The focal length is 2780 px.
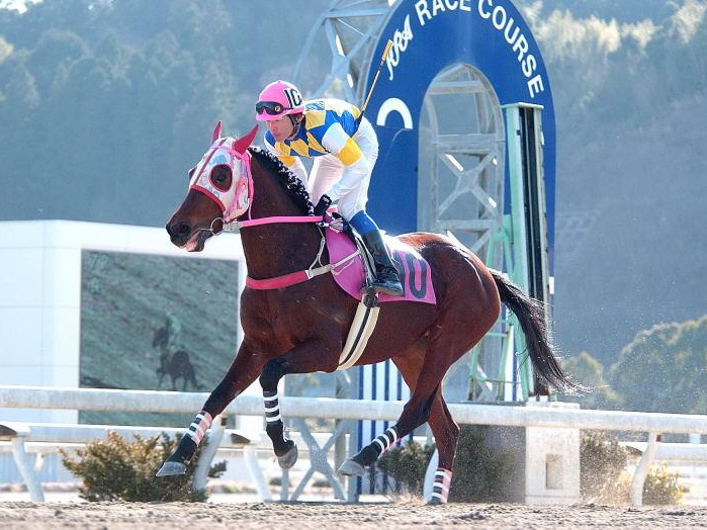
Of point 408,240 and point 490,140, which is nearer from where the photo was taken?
point 408,240

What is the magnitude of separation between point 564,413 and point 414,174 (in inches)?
113

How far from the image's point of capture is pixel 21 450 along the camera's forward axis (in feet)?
45.8

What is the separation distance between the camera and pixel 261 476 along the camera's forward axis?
15728 millimetres

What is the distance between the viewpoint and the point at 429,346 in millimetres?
14648

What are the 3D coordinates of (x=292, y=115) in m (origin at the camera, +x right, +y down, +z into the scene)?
(-0.29, -0.71, 13.24)

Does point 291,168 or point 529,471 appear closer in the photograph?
point 291,168

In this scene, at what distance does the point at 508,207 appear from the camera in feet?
69.4

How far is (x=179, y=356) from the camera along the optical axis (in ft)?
120

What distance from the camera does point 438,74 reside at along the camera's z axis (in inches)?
798

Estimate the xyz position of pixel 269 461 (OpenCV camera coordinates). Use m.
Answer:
(-1.30, 3.05, 43.16)

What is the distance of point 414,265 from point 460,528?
4264mm

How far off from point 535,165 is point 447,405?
14.5 ft

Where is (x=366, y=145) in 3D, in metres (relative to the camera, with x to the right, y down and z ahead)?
(0.07, -0.61, 14.16)

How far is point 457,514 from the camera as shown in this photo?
11983 mm

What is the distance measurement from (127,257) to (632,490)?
1875cm

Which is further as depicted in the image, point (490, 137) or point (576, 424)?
point (490, 137)

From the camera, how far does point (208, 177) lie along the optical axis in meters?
12.5

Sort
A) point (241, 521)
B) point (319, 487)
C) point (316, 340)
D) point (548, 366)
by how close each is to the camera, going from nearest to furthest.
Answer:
1. point (241, 521)
2. point (316, 340)
3. point (548, 366)
4. point (319, 487)

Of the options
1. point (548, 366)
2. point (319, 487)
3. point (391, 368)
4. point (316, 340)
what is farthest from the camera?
point (319, 487)

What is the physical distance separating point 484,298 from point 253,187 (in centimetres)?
264

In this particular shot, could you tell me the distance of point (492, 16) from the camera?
827 inches

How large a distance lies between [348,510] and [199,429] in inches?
30.8
